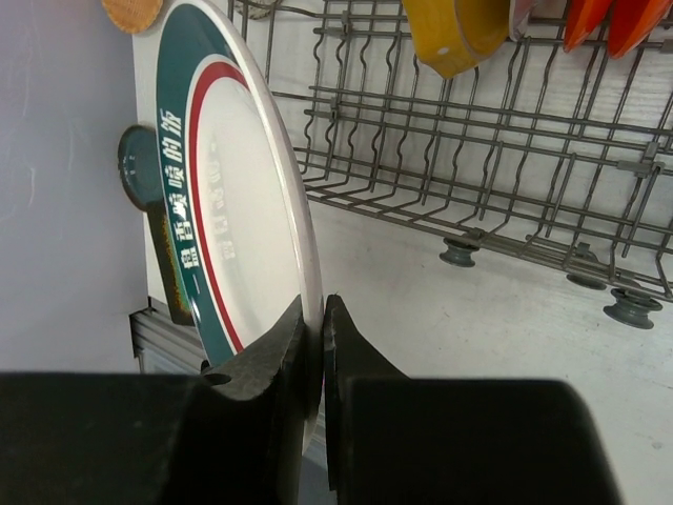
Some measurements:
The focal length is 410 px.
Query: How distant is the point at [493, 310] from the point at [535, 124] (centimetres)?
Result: 17.8 cm
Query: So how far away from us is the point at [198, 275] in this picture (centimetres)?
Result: 26.7 cm
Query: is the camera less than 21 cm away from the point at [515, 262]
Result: no
